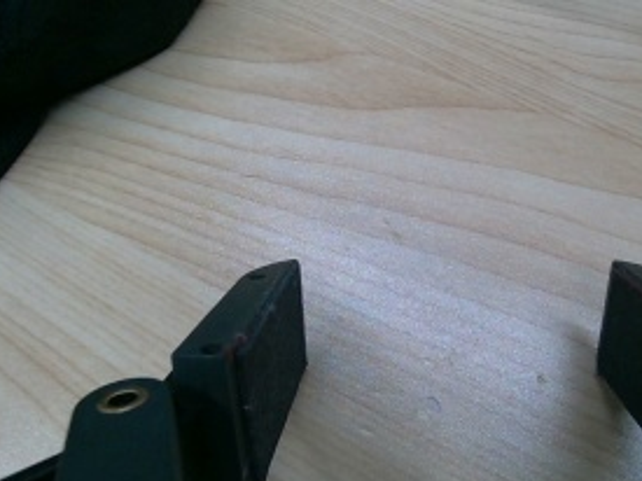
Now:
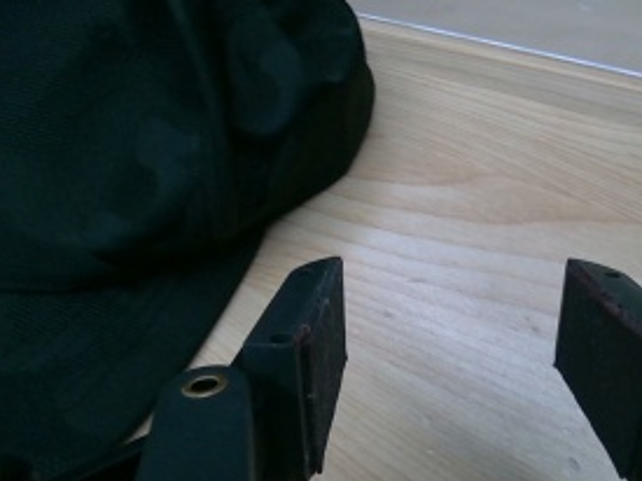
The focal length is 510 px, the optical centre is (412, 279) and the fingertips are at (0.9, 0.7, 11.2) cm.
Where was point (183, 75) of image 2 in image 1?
out of view
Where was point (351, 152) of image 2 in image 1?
[178, 22]
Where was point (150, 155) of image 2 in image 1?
out of view
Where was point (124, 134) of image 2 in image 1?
out of view
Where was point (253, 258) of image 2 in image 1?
[24, 147]
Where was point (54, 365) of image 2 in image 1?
out of view
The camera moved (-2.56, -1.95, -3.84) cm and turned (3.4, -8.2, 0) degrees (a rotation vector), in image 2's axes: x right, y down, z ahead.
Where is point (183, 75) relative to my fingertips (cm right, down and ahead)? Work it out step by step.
Same point in image 1: out of view, so can't triangulate
Depth by eye ≈ 15.8 cm
Right of the camera = (x - centre x) * depth / focal length = (183 - 412) * 15.8 / 510 = -7.1 cm
Down from the camera = (y - centre y) * depth / focal length = (75 - 279) * 15.8 / 510 = -6.3 cm
Offset = (right, down, depth) - fingertips = (-7.1, -6.3, 15.8) - (0.9, 0.7, 11.2) = (-8.0, -7.0, 4.6) cm
Between the fingers? no
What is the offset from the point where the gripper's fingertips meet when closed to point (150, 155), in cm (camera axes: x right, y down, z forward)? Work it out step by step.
Same point in image 1: out of view, so can't triangulate
Depth by eye ≈ 16.0 cm
Right of the camera = (x - centre x) * depth / focal length = (150 - 412) * 16.0 / 510 = -8.2 cm
Down from the camera = (y - centre y) * depth / focal length = (155 - 279) * 16.0 / 510 = -3.9 cm
Offset = (right, down, depth) - fingertips = (-8.2, -3.9, 16.0) - (0.9, 0.7, 11.2) = (-9.1, -4.6, 4.8) cm
Between the fingers? no
